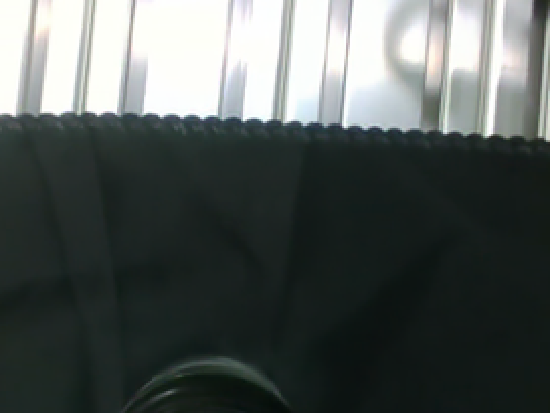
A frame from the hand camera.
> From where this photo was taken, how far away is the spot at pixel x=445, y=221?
About 359mm from the camera.
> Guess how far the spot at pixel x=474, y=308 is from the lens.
Somewhere near 357mm.
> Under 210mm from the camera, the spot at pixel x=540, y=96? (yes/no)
No.
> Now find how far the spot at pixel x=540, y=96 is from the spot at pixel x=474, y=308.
Looks like 88mm.
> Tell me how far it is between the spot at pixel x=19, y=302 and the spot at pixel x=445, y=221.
167mm or so.
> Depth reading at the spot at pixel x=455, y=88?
That's 367mm.
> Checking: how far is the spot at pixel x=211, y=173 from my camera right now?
About 352mm.
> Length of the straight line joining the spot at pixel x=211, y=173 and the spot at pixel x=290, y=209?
Close to 34mm.
